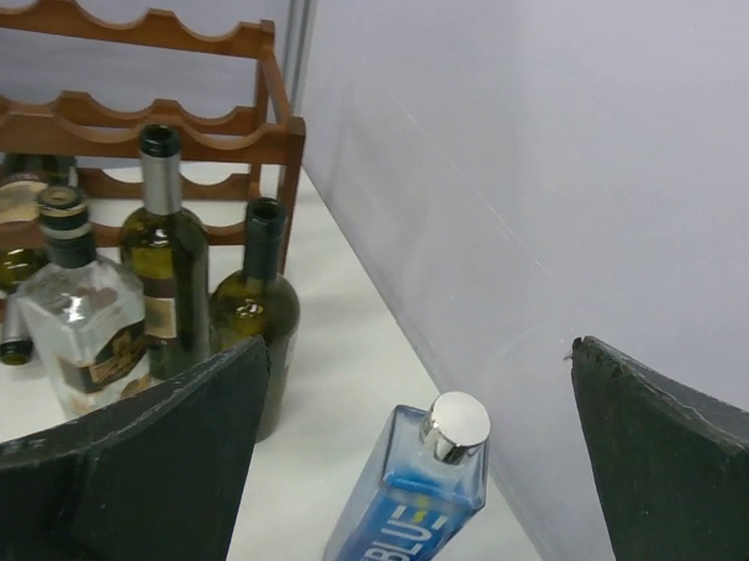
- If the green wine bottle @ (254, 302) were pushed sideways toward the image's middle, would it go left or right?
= right
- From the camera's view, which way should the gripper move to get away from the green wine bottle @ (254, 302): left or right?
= right
